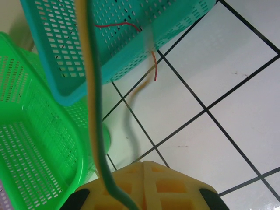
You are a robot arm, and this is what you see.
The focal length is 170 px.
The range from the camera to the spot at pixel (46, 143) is forty-four centimetres.
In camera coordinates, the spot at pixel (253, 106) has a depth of twenty centimetres.
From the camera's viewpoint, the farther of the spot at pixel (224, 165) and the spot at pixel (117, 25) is the spot at pixel (117, 25).
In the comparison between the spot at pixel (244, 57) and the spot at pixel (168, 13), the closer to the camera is the spot at pixel (168, 13).
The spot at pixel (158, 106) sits twenty-seven centimetres from the camera.
